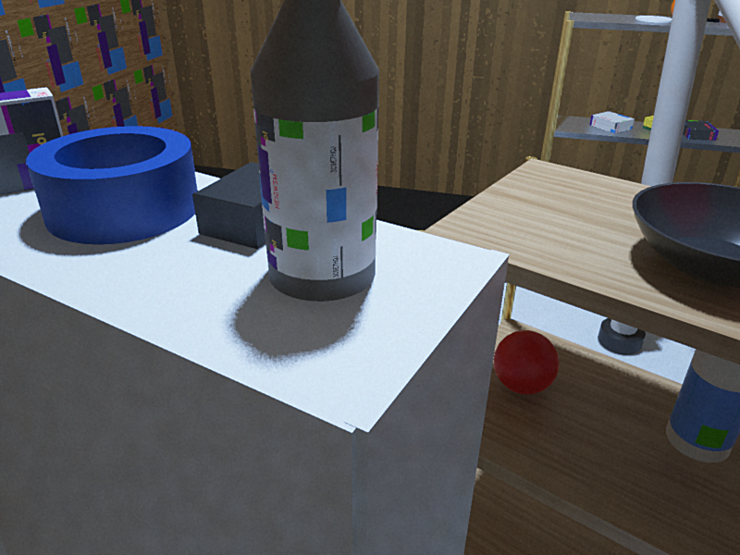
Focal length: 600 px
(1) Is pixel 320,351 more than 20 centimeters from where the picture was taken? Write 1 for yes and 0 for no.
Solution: 1
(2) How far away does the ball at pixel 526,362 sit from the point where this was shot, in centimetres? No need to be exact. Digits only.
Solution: 60
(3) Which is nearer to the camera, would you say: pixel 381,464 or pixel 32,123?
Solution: pixel 381,464
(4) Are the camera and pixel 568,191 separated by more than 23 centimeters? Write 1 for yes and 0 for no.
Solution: 1
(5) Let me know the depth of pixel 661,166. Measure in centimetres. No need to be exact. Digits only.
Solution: 91
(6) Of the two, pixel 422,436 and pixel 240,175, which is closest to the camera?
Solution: pixel 422,436
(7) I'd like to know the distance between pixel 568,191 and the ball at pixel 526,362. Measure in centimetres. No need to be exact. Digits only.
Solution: 17
